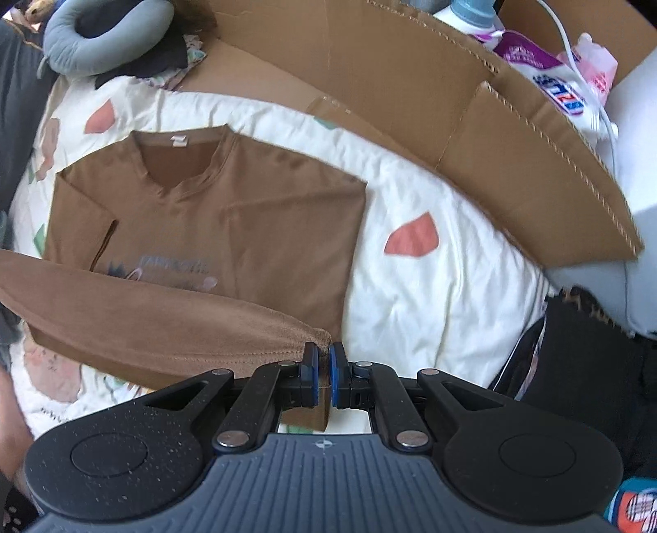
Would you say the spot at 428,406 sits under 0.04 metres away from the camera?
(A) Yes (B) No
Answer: B
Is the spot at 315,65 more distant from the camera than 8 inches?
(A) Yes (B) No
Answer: A
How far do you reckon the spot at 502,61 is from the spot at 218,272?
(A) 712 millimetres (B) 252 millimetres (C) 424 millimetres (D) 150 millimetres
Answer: C
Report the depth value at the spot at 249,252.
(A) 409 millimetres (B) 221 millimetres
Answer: A
